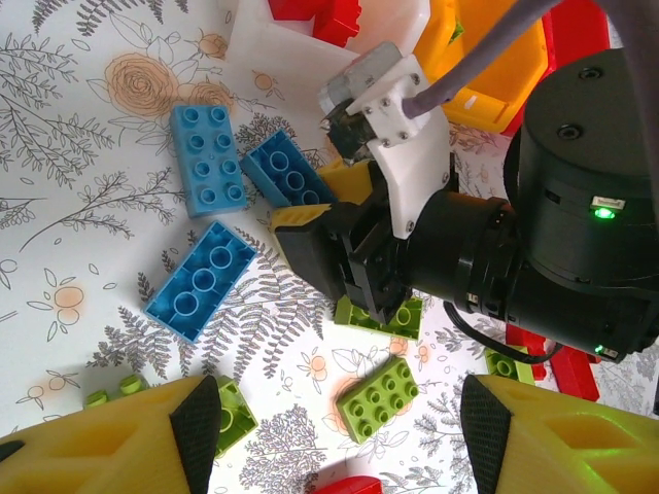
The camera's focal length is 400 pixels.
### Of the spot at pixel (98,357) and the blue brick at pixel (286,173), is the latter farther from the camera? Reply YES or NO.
YES

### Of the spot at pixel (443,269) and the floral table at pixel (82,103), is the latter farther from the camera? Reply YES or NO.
YES

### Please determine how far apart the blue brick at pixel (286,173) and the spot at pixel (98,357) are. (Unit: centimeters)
15.4

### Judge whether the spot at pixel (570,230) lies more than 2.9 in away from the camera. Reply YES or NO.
YES

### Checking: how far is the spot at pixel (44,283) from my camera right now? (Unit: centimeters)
20.4

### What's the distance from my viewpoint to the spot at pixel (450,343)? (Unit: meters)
0.346

